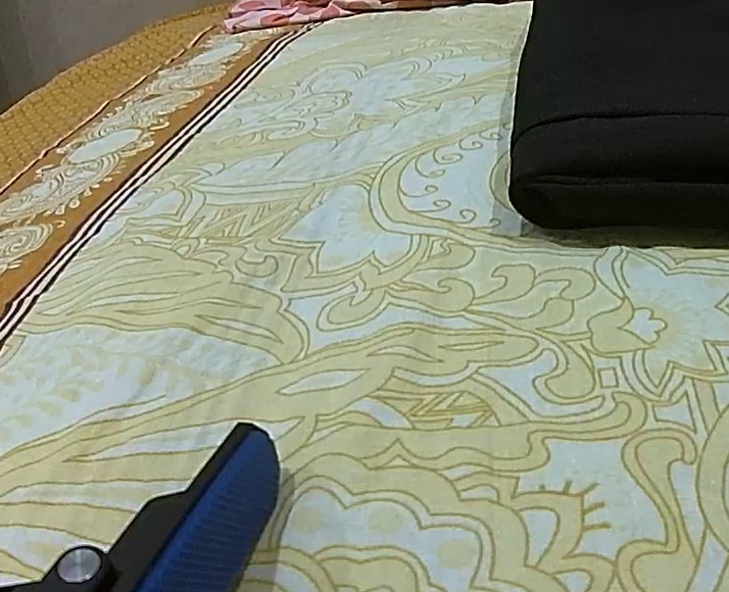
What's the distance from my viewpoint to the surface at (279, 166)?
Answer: 24.8cm
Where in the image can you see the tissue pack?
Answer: not found
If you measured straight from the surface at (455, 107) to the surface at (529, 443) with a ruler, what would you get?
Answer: 17.8cm
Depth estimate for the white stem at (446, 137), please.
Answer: not found
